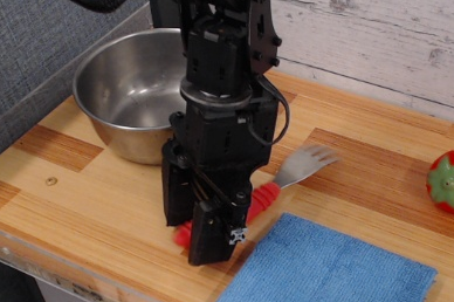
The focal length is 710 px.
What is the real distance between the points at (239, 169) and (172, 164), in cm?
5.1
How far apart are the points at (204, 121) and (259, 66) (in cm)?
4.3
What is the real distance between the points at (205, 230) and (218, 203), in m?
0.017
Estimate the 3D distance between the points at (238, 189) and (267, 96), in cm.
5.5
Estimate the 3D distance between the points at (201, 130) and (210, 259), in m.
0.085
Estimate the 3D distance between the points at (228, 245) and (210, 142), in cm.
7.0
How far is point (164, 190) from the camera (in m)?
0.459
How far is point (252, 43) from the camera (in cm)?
36.6
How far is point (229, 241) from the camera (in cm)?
40.0
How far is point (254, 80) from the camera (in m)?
0.387
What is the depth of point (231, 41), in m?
0.367
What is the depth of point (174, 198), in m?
0.458
